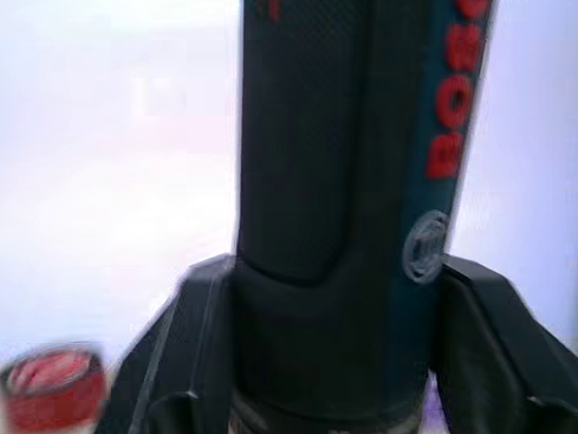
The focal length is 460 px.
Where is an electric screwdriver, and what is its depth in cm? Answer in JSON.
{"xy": [363, 53], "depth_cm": 5.9}
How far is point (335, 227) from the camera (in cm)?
6.6
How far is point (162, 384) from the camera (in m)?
0.061
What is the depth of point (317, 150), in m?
0.064
